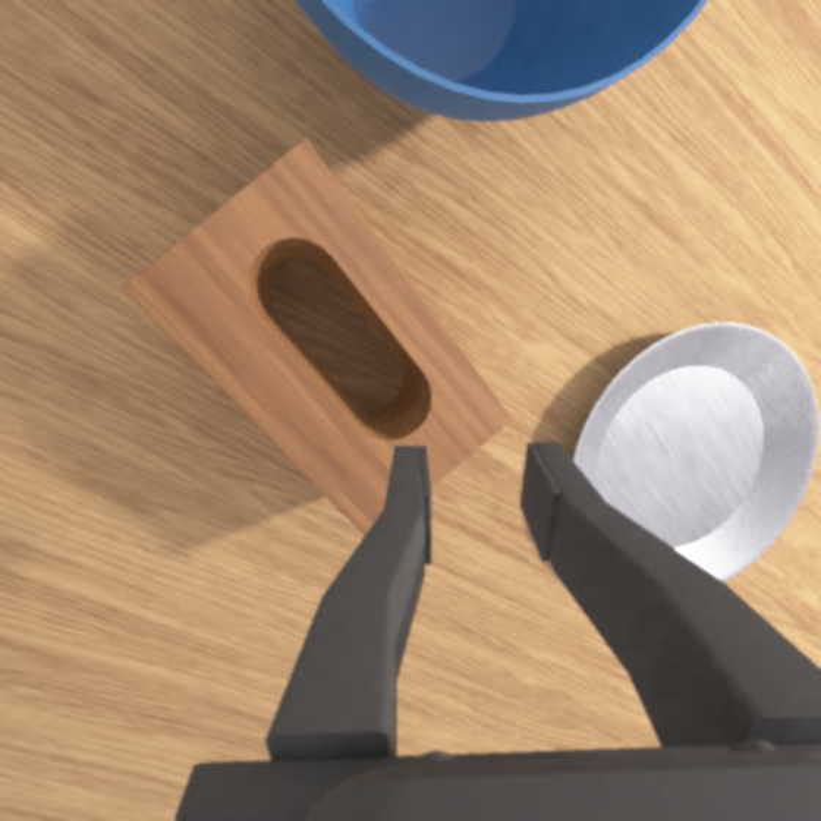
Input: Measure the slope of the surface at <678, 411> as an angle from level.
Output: ~0 deg
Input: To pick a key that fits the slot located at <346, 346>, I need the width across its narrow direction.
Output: ~35 millimetres
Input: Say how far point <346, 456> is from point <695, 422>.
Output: ~242 millimetres
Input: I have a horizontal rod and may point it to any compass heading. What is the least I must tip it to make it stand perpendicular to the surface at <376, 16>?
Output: ~90 deg
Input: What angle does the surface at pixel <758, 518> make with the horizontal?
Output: ~29 deg
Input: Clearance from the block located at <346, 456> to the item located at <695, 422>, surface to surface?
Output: ~70 millimetres
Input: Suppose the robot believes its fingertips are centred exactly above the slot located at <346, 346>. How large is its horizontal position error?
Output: ~47 millimetres
